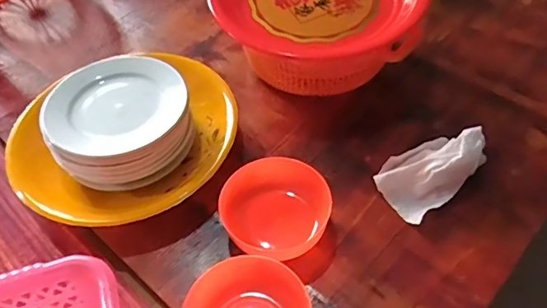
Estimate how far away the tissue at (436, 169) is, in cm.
48.7
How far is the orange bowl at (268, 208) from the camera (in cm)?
46.6
